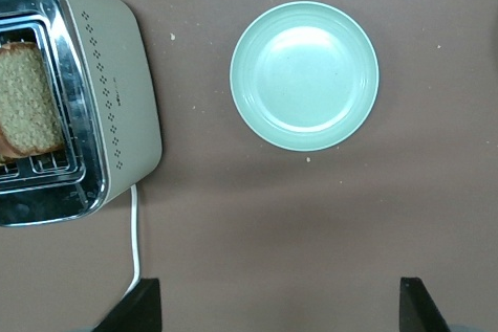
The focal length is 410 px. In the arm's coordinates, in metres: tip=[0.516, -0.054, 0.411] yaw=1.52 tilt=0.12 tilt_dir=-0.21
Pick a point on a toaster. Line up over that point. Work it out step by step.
Toaster: at (84, 29)
Where the gripper would land: (306, 117)
Offset right in the image ~ -0.216 m
Offset up in the image ~ 0.117 m
Image right, in the arm's axes = (cos(yaw), sin(yaw)) = (cos(1.52), sin(1.52)) = (0.051, 0.999)
Image up, in the arm's axes = (-sin(yaw), cos(yaw)) = (-0.999, 0.051)
Move = offset right * image right + offset up * image up = -0.216 * (0.051, 0.999) + 0.117 * (-0.999, 0.051) = (-0.128, -0.210) m
Goal = tip + move = (0.516, -0.054) + (-0.128, -0.210) = (0.388, -0.264) m
Distance to move = sqrt((-0.128)**2 + (-0.210)**2) = 0.246 m
Lined up before the move (within 0.02 m)? 0.246 >= 0.02, so no
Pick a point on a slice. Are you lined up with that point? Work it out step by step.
Slice: at (16, 117)
Where the gripper would land: (306, 117)
Offset right in the image ~ -0.260 m
Offset up in the image ~ 0.037 m
Image right, in the arm's axes = (cos(yaw), sin(yaw)) = (cos(1.52), sin(1.52)) = (0.051, 0.999)
Image up, in the arm's axes = (-sin(yaw), cos(yaw)) = (-0.999, 0.051)
Move = offset right * image right + offset up * image up = -0.260 * (0.051, 0.999) + 0.037 * (-0.999, 0.051) = (-0.050, -0.258) m
Goal = tip + move = (0.516, -0.054) + (-0.050, -0.258) = (0.466, -0.312) m
Distance to move = sqrt((-0.050)**2 + (-0.258)**2) = 0.263 m
Lined up (within 0.02 m)? 0.263 >= 0.02, so no
